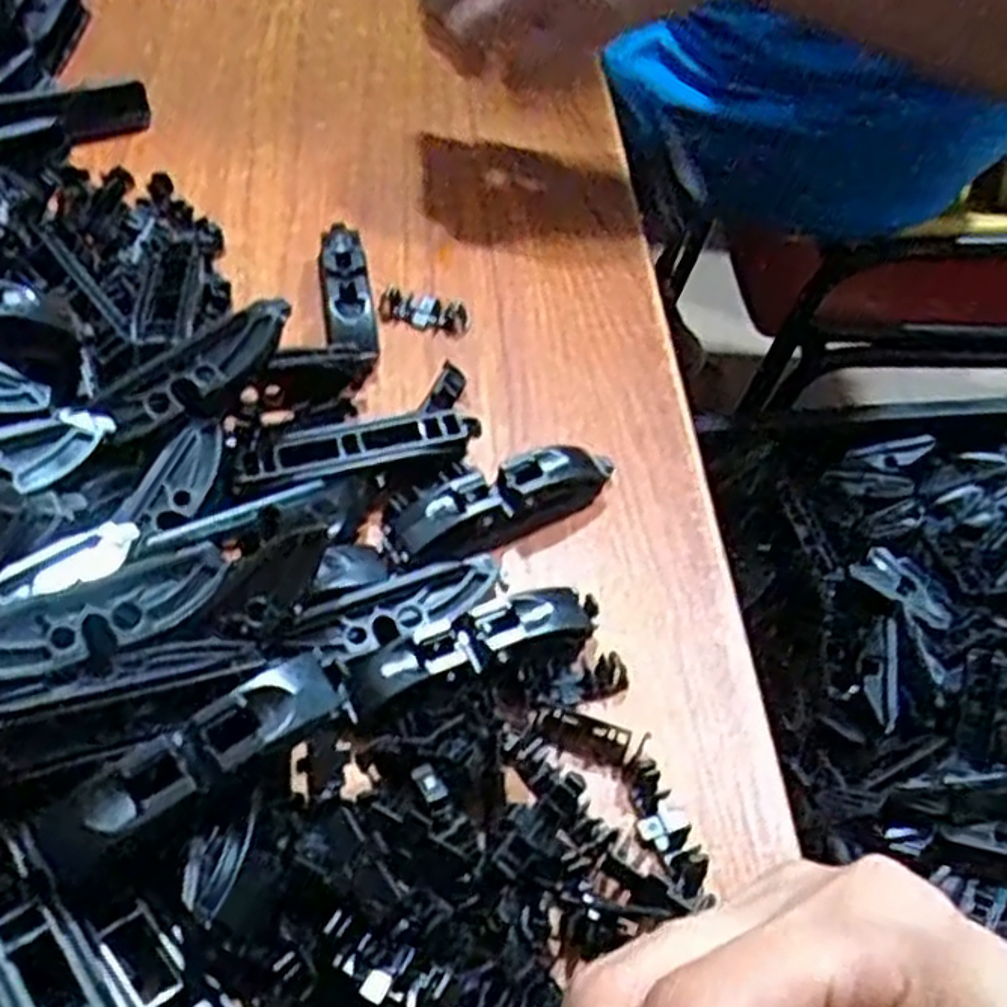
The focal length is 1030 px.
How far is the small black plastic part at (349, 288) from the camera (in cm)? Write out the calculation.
Opposite edges: (338, 222), (355, 350)
Real size ≈ 5.0 cm
Size in the image = √((355 - 338)² + (350 - 222)²) = 129 px
Depth = focal length × real size / size in the image = 1030 × 5.0 / 129 = 39.9 cm
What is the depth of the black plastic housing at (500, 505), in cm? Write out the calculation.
Opposite edges: (388, 543), (612, 465)
Real size ≈ 7.6 cm
Size in the image = √((612 - 388)² + (543 - 465)²) = 237 px
Depth = focal length × real size / size in the image = 1030 × 7.6 / 237 = 33.0 cm
